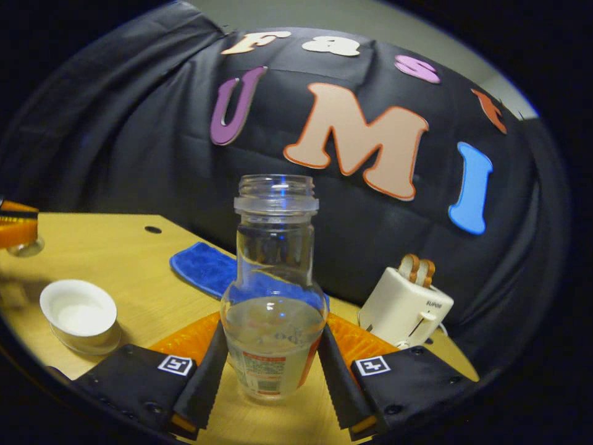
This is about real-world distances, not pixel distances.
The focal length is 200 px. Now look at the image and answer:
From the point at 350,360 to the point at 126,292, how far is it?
0.327 metres

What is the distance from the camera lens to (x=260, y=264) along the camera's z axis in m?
0.088

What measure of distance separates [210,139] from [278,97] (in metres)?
0.268

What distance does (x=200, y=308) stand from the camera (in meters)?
0.269

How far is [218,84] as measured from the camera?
1.708 feet

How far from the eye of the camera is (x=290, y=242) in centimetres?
8.8

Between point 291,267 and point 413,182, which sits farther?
point 413,182

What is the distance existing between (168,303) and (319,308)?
27.5 centimetres

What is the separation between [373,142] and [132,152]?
0.865 m

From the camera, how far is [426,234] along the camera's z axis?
44.8 centimetres

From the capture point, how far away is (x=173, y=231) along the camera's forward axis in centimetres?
56.9

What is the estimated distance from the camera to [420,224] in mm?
450

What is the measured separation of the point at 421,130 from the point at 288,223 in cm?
59.5

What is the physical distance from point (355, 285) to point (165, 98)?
1.059 metres

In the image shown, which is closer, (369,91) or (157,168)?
(369,91)

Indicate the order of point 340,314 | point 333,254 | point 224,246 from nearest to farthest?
point 340,314 < point 333,254 < point 224,246

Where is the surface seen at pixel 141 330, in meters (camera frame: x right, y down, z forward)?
(-0.191, 0.156, 0.152)

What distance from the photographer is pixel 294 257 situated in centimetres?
9.1

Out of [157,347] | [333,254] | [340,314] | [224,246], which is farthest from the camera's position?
[224,246]

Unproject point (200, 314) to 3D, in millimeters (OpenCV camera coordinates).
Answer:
(-149, 166, 254)

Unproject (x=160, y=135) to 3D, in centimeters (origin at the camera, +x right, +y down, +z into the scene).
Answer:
(-51.1, -39.1, 55.7)

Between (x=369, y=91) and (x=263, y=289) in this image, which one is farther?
(x=369, y=91)

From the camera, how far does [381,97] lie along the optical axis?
1.467 feet
